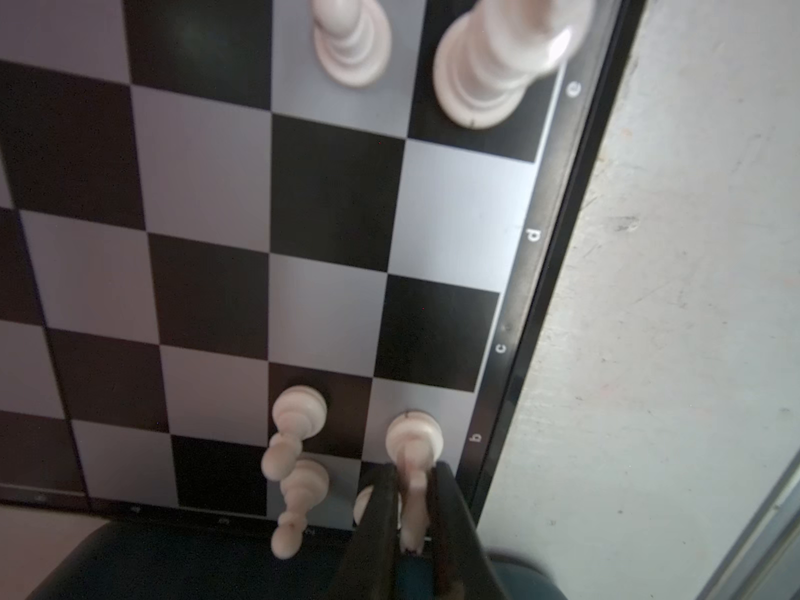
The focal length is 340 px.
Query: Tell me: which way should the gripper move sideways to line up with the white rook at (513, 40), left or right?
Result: right
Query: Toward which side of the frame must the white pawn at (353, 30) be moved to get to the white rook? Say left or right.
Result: right
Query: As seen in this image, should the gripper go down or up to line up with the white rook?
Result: up
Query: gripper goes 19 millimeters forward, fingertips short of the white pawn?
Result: No.
